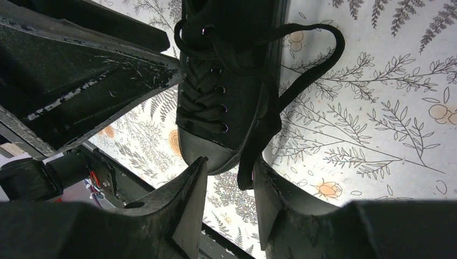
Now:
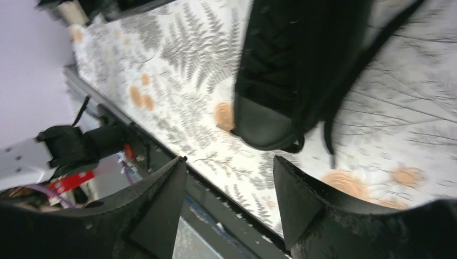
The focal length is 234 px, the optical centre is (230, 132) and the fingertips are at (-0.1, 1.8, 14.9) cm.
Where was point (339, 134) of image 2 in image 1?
[273, 155]
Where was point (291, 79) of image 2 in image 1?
[219, 114]
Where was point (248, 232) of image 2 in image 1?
[213, 247]
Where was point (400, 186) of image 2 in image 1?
[324, 197]
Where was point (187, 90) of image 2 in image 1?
[143, 118]
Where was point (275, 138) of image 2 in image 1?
[215, 165]
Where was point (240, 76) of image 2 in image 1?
[178, 112]
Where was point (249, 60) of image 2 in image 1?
[183, 99]
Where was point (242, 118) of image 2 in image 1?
[185, 148]
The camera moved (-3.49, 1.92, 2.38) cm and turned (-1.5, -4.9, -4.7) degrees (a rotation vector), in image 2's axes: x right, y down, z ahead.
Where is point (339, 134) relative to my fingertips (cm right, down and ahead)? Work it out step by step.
Same point in image 1: (273, 155)
Lens distortion: small
Without the rotation = (273, 155) rotated by (1.5, 4.9, 4.7) degrees = (292, 154)
Disparity in x = 292 - 339 = -47 px
Pixels from centre = 292 - 230 = 62 px
Depth = (focal length · move right - pixels from centre · move ahead) / disparity = (234 · (-3.49) - 62 · 2.38) / (-47) = (-816.66 - 147.56) / (-47) = -964.22 / (-47) = 20.5 cm
Right of the camera = (x - centre x) · depth / focal length = (339 - 230) · 20.5 / 234 = 9.5 cm
Down from the camera = (y - centre y) · depth / focal length = (134 - 132) · 20.5 / 234 = 0.2 cm
Offset = (right, down, depth) - fingertips = (9.5, 0.2, 20.5) - (-0.1, 1.8, 14.9) = (9.6, -1.6, 5.6) cm
If I closed now, would that point be between the fingertips? no
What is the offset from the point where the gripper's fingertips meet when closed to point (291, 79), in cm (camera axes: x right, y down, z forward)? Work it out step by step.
Same point in image 1: (219, 114)
Lens distortion: small
Without the rotation = (219, 114) rotated by (1.5, 4.9, 4.7) degrees = (241, 108)
Disparity in x = 241 - 291 = -50 px
Pixels from centre = 241 - 230 = 11 px
Depth = (focal length · move right - pixels from centre · move ahead) / disparity = (234 · (-3.49) - 11 · 2.38) / (-50) = (-816.66 - 26.18) / (-50) = -842.84 / (-50) = 16.9 cm
Right of the camera = (x - centre x) · depth / focal length = (291 - 230) · 16.9 / 234 = 4.4 cm
Down from the camera = (y - centre y) · depth / focal length = (79 - 132) · 16.9 / 234 = -3.8 cm
Offset = (right, down, depth) - fingertips = (4.4, -3.8, 16.9) - (-0.1, 1.8, 14.9) = (4.5, -5.6, 2.0) cm
If I closed now, would that point be between the fingertips? no
